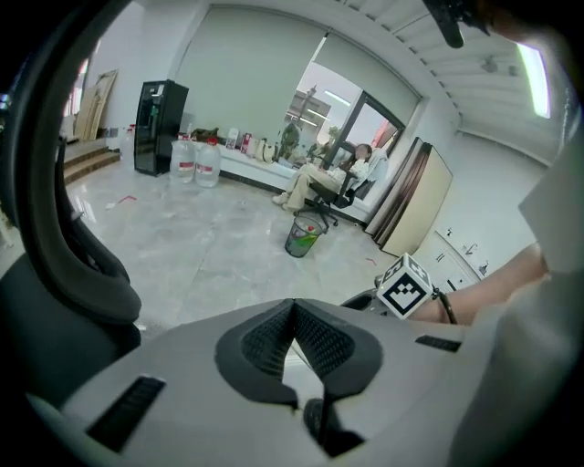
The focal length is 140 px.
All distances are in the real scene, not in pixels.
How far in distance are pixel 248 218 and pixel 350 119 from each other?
2.103 meters

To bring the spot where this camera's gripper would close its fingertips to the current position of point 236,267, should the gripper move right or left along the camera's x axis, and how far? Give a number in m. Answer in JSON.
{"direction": "left", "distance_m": 0.350}

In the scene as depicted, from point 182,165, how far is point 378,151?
225.9cm

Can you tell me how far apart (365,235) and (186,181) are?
2.725 metres

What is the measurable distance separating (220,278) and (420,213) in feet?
9.237

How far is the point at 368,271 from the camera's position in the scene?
1.379 meters

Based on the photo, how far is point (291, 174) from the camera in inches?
74.48

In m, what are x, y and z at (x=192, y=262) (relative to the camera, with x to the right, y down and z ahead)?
(-0.580, 0.171, 0.702)

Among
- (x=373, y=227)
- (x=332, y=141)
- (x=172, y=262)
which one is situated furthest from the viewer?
(x=373, y=227)

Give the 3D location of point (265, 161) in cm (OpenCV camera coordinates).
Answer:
(-35.4, -97.2, 174.3)

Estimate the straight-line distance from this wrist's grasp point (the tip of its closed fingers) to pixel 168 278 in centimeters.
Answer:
81.6

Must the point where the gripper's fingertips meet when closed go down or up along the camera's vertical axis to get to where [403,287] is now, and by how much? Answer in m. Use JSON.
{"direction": "down", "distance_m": 0.027}

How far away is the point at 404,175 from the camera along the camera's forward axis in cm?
181.6

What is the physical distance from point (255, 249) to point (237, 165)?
1.376m

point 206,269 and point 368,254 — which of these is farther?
point 368,254

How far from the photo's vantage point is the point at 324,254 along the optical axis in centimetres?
131.1

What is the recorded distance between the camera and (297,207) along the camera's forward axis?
5.453 feet

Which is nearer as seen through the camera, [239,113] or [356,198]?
[239,113]

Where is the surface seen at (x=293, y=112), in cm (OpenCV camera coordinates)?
(1.9, -171.1, 159.2)

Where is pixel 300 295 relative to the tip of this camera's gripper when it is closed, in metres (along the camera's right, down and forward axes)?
(0.047, 0.346, 0.720)

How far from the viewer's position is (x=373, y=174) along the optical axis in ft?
4.675

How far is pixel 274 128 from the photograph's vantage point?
1.667 m

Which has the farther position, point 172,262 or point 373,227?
point 373,227

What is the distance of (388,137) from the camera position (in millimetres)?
1835

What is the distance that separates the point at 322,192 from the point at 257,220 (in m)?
0.783

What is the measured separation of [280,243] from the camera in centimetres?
116.9

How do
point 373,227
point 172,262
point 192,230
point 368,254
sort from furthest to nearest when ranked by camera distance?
1. point 373,227
2. point 368,254
3. point 192,230
4. point 172,262
